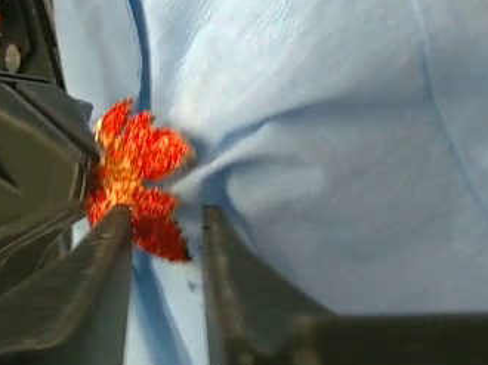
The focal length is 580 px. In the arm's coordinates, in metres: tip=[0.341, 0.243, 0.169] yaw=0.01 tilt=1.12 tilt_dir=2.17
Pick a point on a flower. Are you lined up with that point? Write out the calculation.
Flower: at (132, 172)
Going straight down, the gripper lands at: (166, 218)
Offset right in the picture ≈ -0.011 m
Offset up in the picture ≈ 0.012 m
Picture right, in the arm's axes = (cos(yaw), sin(yaw)) = (cos(0.01), sin(0.01)) = (1.000, 0.010)
Picture up, in the arm's axes = (-sin(yaw), cos(yaw)) = (-0.010, 1.000)
Move = offset right * picture right + offset up * picture up = -0.011 * (1.000, 0.010) + 0.012 * (-0.010, 1.000) = (-0.011, 0.012) m
Target = tip + move = (0.341, 0.243) + (-0.011, 0.012) = (0.330, 0.255) m
Length of the move = sqrt((-0.011)^2 + 0.012^2) = 0.016 m
Lined up (within 0.02 m)? 0.016 < 0.02, so yes
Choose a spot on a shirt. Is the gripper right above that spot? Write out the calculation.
Shirt: at (379, 6)
Going straight down, the gripper lands at: (166, 218)
Offset right in the picture ≈ 0.028 m
Offset up in the picture ≈ 0.057 m
Picture right, in the arm's axes = (cos(yaw), sin(yaw)) = (cos(0.01), sin(0.01)) = (1.000, 0.010)
Picture up, in the arm's axes = (-sin(yaw), cos(yaw)) = (-0.010, 1.000)
Move = offset right * picture right + offset up * picture up = 0.028 * (1.000, 0.010) + 0.057 * (-0.010, 1.000) = (0.027, 0.057) m
Target = tip + move = (0.341, 0.243) + (0.027, 0.057) = (0.368, 0.300) m
Length of the move = sqrt(0.027^2 + 0.057^2) = 0.063 m
Lined up (within 0.02 m)? 0.063 >= 0.02, so no
